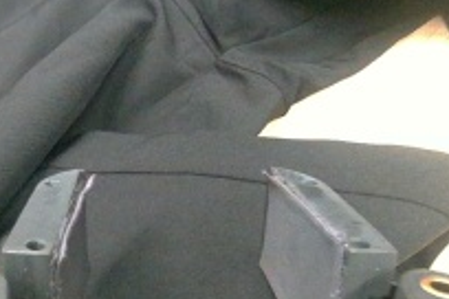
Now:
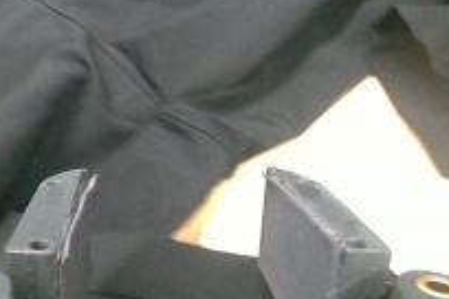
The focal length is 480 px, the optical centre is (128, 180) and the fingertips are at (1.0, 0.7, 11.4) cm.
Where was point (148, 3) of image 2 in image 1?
out of view
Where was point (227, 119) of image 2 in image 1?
[282, 63]
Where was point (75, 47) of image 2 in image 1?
out of view
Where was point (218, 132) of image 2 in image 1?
[273, 74]
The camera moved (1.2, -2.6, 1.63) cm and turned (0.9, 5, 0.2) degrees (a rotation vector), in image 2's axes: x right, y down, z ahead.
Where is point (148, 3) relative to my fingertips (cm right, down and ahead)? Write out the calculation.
Match in image 1: out of view, so can't triangulate
Depth ≈ 22.3 cm
Right of the camera = (x - centre x) × depth / focal length = (148 - 128) × 22.3 / 480 = 0.9 cm
Down from the camera = (y - centre y) × depth / focal length = (3 - 180) × 22.3 / 480 = -8.2 cm
Offset = (right, down, depth) - fingertips = (0.9, -8.2, 22.3) - (1.0, 0.7, 11.4) = (-0.1, -8.9, 10.9) cm
Would the fingertips close on that exact spot? no
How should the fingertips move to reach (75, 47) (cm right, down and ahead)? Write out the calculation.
Match in image 1: out of view, so can't triangulate
Depth ≈ 20.6 cm
Right of the camera = (x - centre x) × depth / focal length = (75 - 128) × 20.6 / 480 = -2.3 cm
Down from the camera = (y - centre y) × depth / focal length = (47 - 180) × 20.6 / 480 = -5.7 cm
Offset = (right, down, depth) - fingertips = (-2.3, -5.7, 20.6) - (1.0, 0.7, 11.4) = (-3.3, -6.4, 9.2) cm
Would the fingertips close on that exact spot? no
